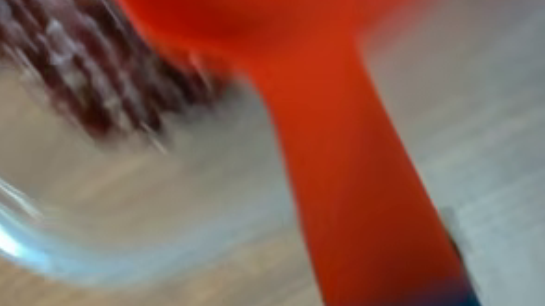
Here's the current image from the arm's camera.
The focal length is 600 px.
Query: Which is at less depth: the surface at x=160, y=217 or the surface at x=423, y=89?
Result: The surface at x=423, y=89
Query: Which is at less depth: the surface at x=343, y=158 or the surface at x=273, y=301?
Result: The surface at x=343, y=158
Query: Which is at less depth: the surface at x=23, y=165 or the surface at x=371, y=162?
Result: The surface at x=371, y=162
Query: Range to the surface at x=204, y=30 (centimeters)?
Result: 11.4 centimeters
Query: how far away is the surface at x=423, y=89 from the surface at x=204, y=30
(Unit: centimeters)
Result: 8.1 centimeters
